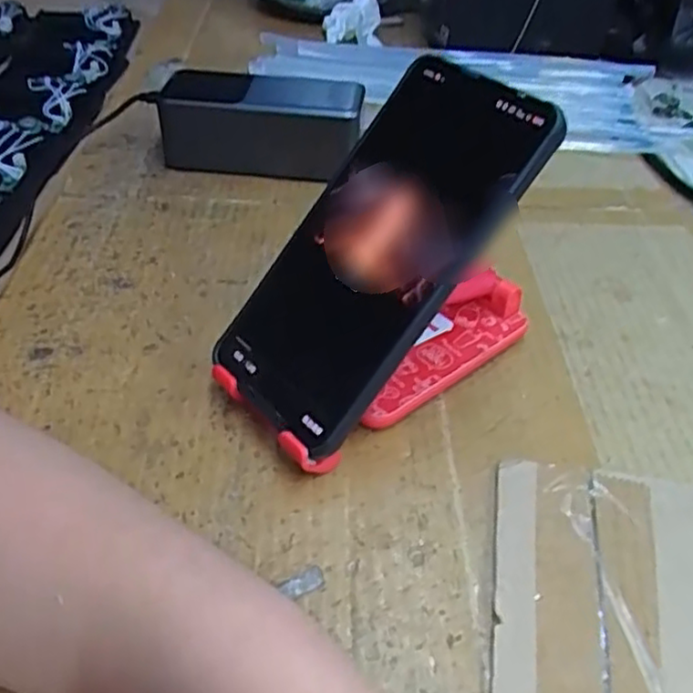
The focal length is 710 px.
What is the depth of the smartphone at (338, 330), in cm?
28.7
